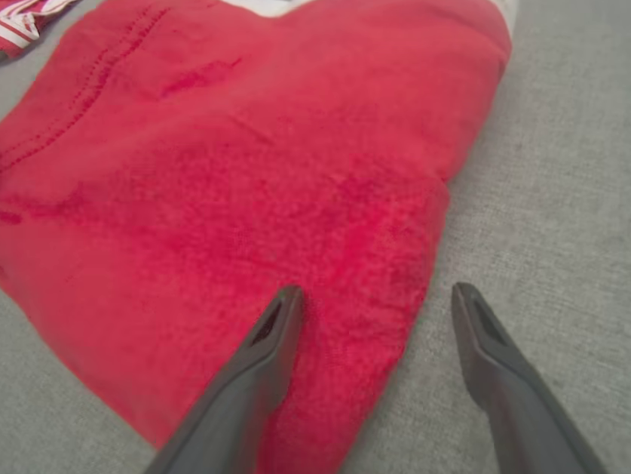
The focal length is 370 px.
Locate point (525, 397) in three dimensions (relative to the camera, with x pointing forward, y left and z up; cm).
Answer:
(6.3, -3.9, -3.0)

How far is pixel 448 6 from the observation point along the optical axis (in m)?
0.120

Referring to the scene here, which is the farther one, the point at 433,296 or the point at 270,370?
the point at 433,296

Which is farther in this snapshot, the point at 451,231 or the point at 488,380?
the point at 451,231

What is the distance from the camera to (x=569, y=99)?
0.129 metres

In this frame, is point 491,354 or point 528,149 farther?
point 528,149

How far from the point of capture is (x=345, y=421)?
0.094m

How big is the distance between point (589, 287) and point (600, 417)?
0.034 meters

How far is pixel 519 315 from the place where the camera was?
95mm

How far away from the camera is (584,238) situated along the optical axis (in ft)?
0.323

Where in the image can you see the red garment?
(230,187)

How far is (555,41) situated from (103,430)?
23.2 cm

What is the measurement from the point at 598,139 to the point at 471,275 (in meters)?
0.067

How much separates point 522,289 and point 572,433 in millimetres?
50

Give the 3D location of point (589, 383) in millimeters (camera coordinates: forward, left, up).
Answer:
(81, -67, -36)

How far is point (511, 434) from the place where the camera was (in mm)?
60

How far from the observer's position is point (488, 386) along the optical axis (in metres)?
0.073

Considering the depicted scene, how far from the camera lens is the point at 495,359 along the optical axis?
0.240ft
